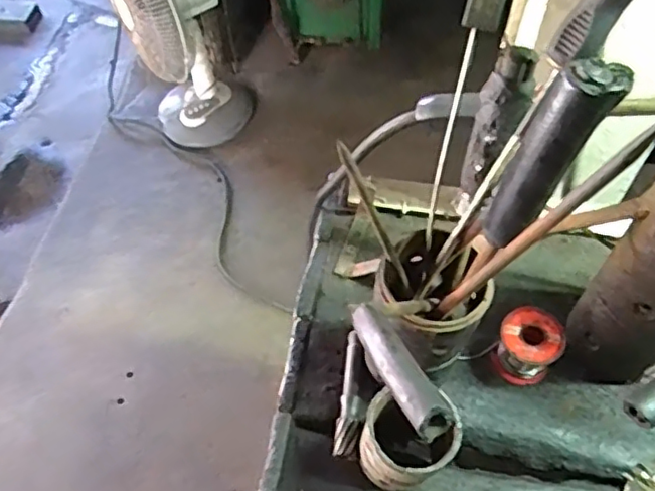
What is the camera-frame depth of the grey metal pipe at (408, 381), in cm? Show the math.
Edges: (355, 307), (442, 434)
Actual size parallel to the image plane ≈ 7.4 cm
Apparent size = √((442 − 355)² + (434 − 307)²) = 154 px
Focal length ≈ 620 px
Depth = focal length × actual size ÷ apparent size = 620 × 7.4 ÷ 154 = 29.8 cm
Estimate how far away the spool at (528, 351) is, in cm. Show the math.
Edges: (527, 305), (527, 386)
Actual size parallel to the image plane ≈ 7.3 cm
Apparent size = 386 − 305 = 81 px
Depth = focal length × actual size ÷ apparent size = 620 × 7.3 ÷ 81 = 55.9 cm
